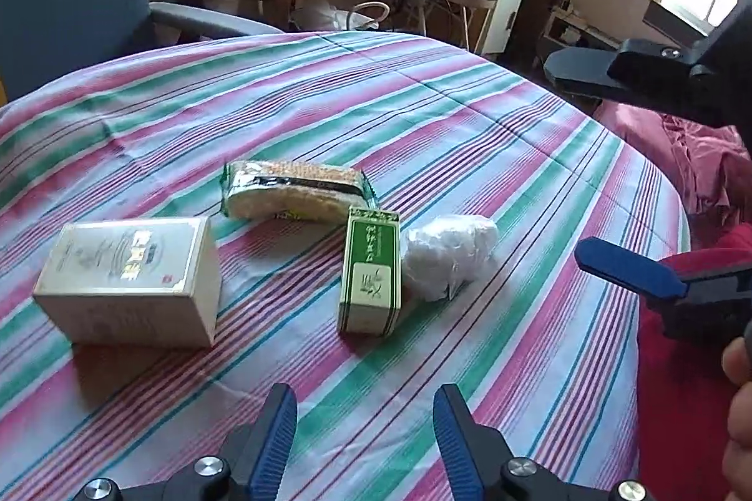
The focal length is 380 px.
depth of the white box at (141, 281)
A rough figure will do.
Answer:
16 centimeters
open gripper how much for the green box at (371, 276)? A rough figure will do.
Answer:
3 centimeters
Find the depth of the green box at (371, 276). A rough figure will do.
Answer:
20 centimeters
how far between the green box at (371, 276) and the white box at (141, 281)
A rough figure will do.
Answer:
12 centimeters
